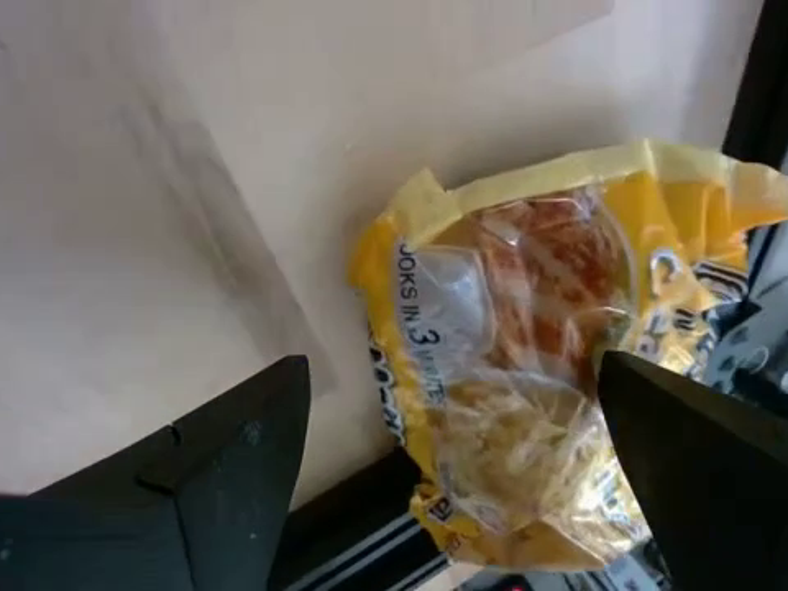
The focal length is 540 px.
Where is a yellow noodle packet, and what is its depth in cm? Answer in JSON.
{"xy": [554, 378], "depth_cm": 11.1}
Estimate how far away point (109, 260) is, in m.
0.095
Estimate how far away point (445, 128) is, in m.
0.115
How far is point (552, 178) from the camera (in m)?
0.118
